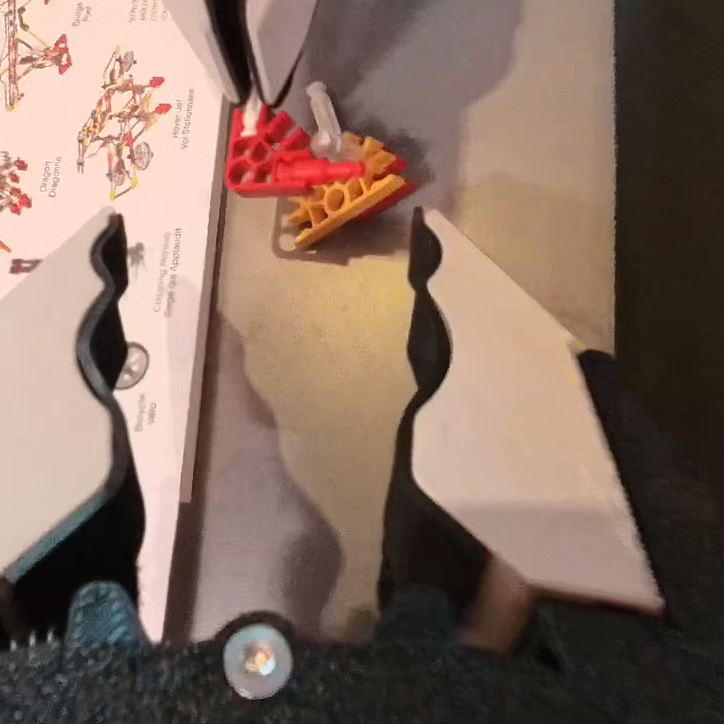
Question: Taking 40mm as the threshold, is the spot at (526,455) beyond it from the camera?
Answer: Yes.

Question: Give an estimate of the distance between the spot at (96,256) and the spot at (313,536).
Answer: 101mm or so.

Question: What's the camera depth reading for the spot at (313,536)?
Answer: The camera is 173mm from the spot at (313,536).

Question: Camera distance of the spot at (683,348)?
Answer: 149mm, roughly.

